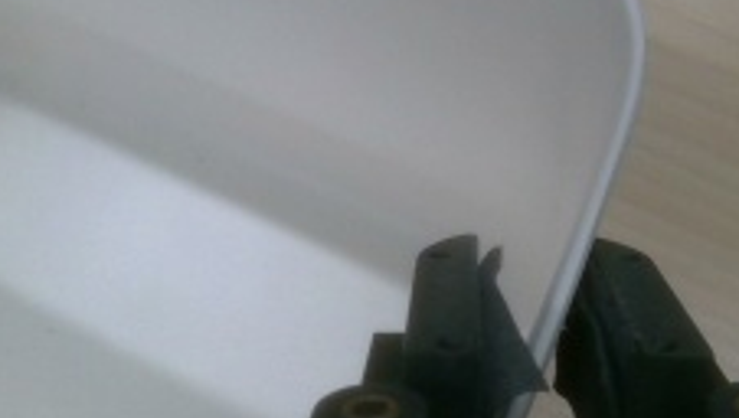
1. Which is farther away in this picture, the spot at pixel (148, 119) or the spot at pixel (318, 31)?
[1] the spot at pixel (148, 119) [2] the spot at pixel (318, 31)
1
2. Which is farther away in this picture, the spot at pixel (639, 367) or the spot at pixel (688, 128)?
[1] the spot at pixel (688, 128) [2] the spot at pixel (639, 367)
1
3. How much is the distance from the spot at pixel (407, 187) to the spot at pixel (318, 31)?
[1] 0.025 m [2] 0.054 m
2
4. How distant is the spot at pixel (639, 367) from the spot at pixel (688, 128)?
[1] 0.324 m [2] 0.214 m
2
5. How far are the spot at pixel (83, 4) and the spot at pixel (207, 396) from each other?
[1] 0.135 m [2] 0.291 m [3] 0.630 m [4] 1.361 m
1
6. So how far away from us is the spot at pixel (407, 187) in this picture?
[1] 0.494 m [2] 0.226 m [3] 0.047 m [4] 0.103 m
2
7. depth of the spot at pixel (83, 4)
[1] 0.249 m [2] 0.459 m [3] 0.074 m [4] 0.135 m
1
